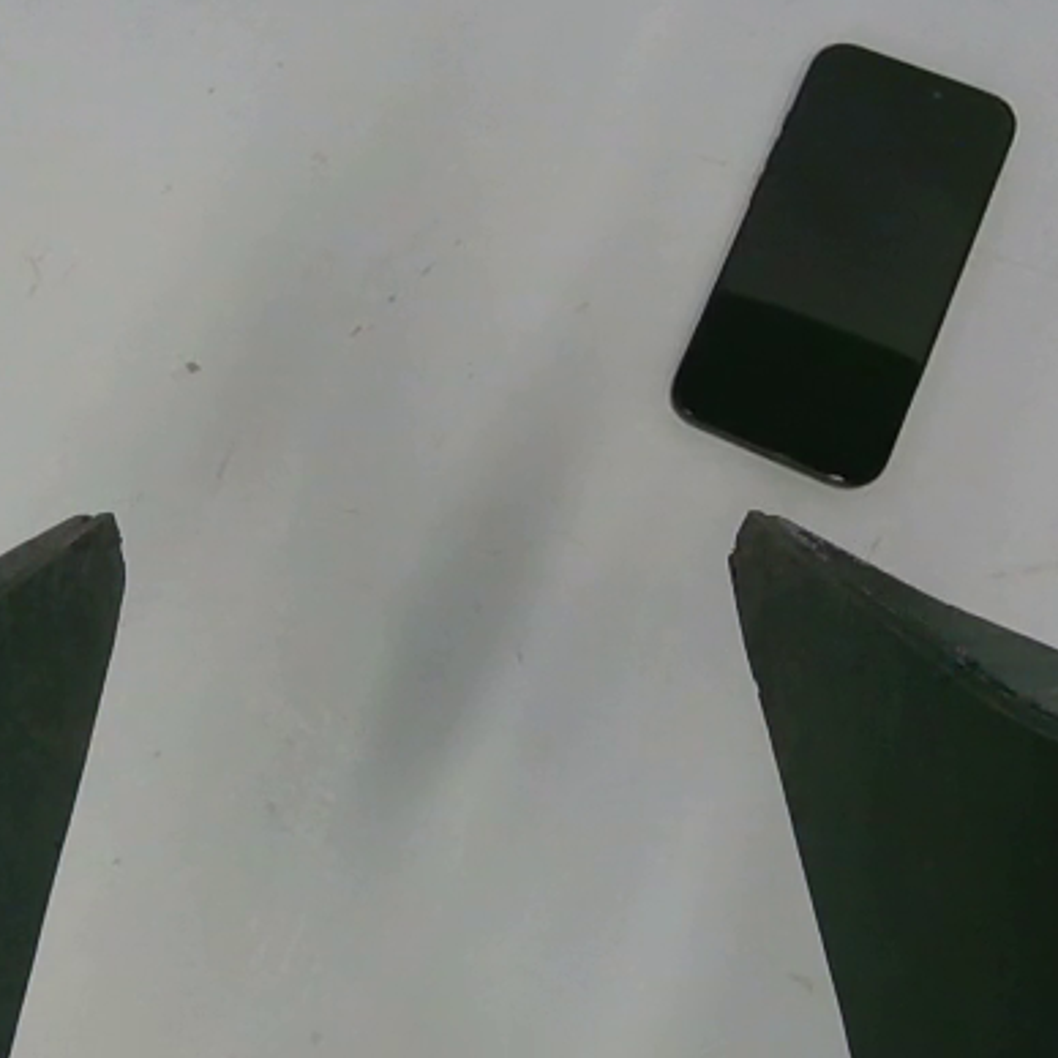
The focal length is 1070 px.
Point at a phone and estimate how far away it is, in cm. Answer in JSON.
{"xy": [811, 347], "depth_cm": 34.3}
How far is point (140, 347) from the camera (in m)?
0.36
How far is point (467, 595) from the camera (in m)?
0.34
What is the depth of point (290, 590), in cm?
34.0
